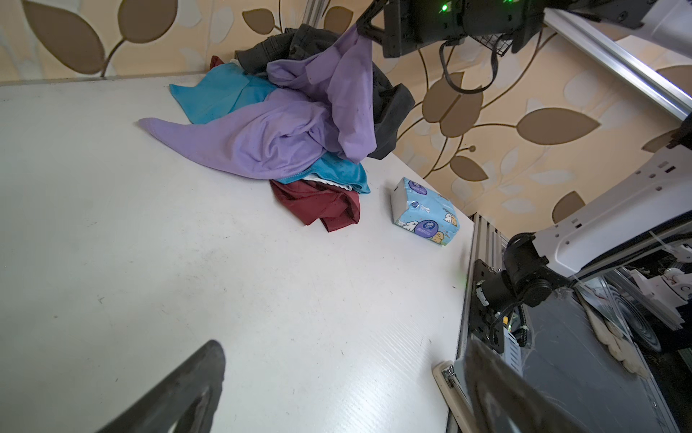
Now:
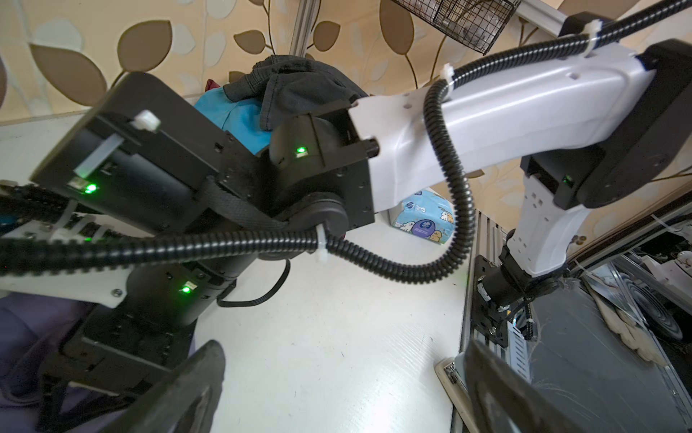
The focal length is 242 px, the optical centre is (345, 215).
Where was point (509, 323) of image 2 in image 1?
[505, 329]
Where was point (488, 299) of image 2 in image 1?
[486, 304]
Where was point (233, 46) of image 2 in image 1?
[240, 24]
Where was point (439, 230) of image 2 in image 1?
[442, 232]
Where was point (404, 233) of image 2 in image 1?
[406, 232]
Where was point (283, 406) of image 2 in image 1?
[281, 404]
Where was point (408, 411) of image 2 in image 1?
[406, 414]
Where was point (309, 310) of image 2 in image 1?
[310, 305]
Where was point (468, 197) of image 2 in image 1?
moved
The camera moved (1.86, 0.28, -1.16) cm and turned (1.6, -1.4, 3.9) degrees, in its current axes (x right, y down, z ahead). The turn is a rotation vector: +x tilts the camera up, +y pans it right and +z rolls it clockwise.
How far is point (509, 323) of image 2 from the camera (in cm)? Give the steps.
Same point in image 1: (505, 329)
Lens distortion: small, but non-square pixels can throw off triangulation
Depth by eye ~ 47.3 cm
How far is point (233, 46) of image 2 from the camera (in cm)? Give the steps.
Same point in image 1: (240, 24)
Lens distortion: small, but non-square pixels can throw off triangulation
Depth by eye ~ 58.3 cm
